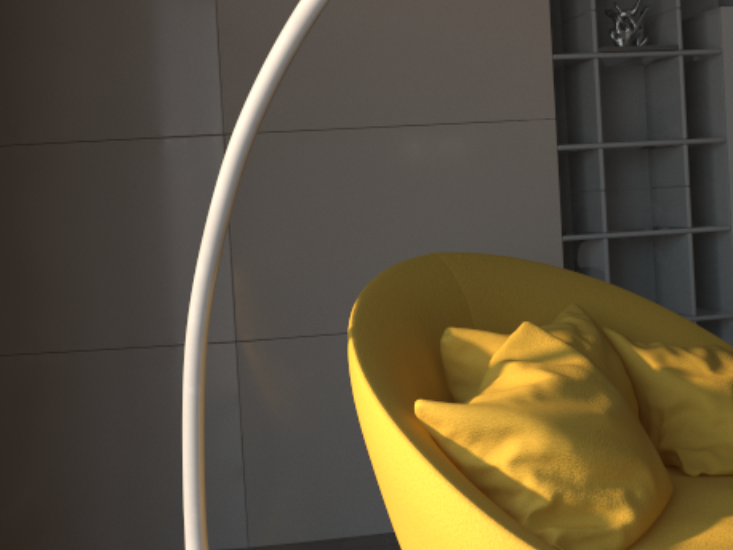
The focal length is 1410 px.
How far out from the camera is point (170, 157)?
4.72m

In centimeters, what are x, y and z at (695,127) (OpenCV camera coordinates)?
(125, -56, 530)

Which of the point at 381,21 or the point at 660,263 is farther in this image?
the point at 660,263

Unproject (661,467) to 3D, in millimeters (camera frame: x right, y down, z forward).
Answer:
(627, 409, 2977)

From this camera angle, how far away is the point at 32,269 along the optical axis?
4.74 meters

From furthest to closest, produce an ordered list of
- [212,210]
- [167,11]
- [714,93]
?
1. [714,93]
2. [167,11]
3. [212,210]

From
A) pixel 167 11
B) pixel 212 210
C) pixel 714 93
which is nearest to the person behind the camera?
pixel 212 210

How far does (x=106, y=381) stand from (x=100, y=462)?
0.27 m

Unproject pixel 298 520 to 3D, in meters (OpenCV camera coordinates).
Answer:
(-0.23, 0.83, 4.82)

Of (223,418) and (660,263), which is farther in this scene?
(660,263)

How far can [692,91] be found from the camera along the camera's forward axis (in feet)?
17.4

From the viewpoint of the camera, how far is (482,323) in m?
3.53

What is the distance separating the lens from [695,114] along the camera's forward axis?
17.4 feet

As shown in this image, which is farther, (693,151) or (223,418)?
(693,151)

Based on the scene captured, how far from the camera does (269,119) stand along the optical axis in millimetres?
4741

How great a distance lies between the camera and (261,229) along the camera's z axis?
4755 mm

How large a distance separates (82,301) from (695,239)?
2.31m

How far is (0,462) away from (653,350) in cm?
237

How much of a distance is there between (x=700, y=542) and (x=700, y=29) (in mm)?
2824

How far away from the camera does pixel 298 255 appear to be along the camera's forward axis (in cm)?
478

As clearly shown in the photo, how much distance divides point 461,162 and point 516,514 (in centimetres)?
226

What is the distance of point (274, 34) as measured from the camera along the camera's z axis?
186 inches

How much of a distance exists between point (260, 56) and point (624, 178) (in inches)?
59.9
